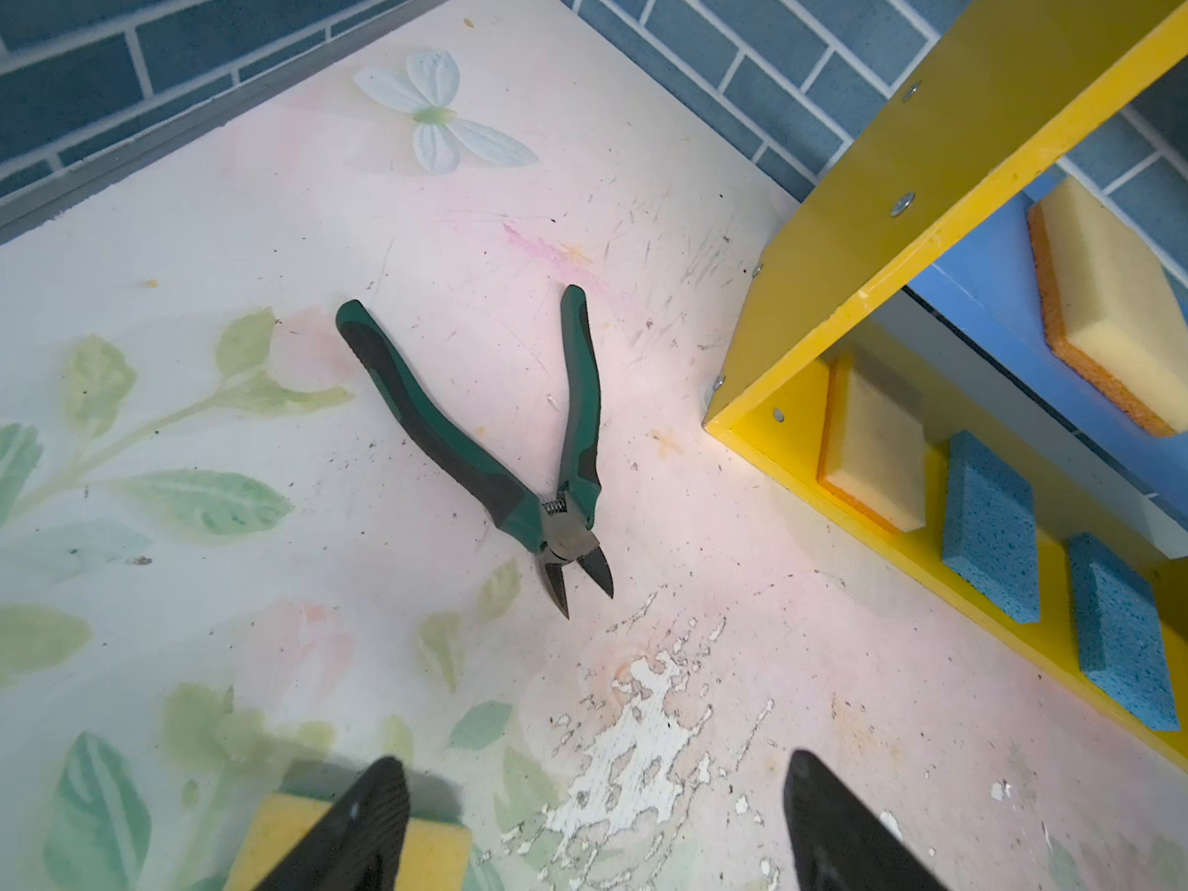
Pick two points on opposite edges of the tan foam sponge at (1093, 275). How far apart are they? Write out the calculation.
Physical size ≈ 12.6 cm
Opposite edges: (1057, 187), (1159, 435)
Size in the image = √((1159 − 1057)² + (435 − 187)²) = 268 px
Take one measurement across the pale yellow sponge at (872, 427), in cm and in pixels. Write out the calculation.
Physical size ≈ 11.5 cm
Opposite edges: (872, 518), (873, 357)
Size in the image = √((873 − 872)² + (518 − 357)²) = 161 px
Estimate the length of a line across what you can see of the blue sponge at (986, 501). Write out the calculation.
Physical size ≈ 12.0 cm
Opposite edges: (984, 444), (992, 601)
Size in the image = √((992 − 984)² + (601 − 444)²) = 157 px
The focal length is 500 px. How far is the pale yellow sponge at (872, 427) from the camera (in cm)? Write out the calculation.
Depth = focal length × physical size / size in the image = 500 × 11.5 / 161 = 35.7 cm
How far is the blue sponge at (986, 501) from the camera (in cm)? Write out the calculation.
Depth = focal length × physical size / size in the image = 500 × 12.0 / 157 = 38.2 cm
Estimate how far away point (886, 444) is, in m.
0.33
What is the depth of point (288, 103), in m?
0.29
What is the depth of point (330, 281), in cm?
25.6
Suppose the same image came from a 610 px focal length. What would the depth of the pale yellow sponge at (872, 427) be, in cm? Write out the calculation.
Depth = focal length × physical size / size in the image = 610 × 11.5 / 161 = 43.6 cm
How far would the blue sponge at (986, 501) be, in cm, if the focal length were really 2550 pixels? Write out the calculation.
Depth = focal length × physical size / size in the image = 2550 × 12.0 / 157 = 194.9 cm
